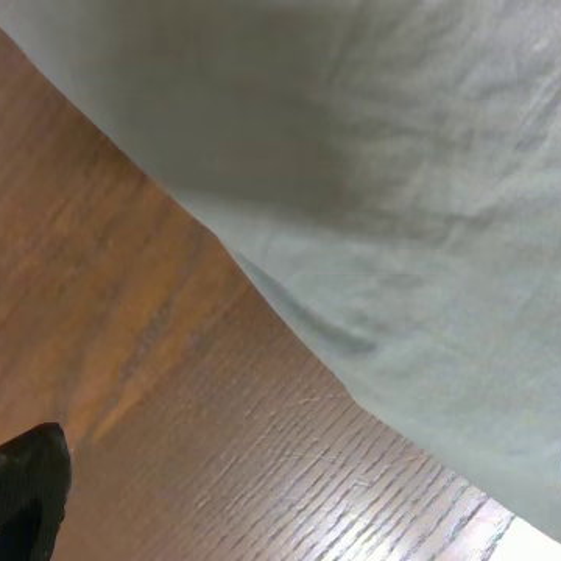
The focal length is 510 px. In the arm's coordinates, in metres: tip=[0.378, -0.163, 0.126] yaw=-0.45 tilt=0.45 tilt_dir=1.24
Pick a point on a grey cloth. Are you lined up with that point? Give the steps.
Grey cloth: at (496, 179)
Going straight down, the gripper lands at: (329, 371)
Offset right in the picture ≈ 0.061 m
Offset up in the picture ≈ 0.073 m
Picture right, in the arm's axes = (cos(yaw), sin(yaw)) = (cos(-0.45), sin(-0.45)) = (0.900, -0.435)
Picture up, in the arm's axes = (-sin(yaw), cos(yaw)) = (0.435, 0.900)
Move = offset right × picture right + offset up × picture up = 0.061 × (0.900, -0.435) + 0.073 × (0.435, 0.900) = (0.087, 0.039) m
Goal = tip + move = (0.378, -0.163) + (0.087, 0.039) = (0.465, -0.124) m
Distance to move = √(0.087² + 0.039²) = 0.095 m
Lined up (within 0.02 m)? 0.095 ≥ 0.02, so no
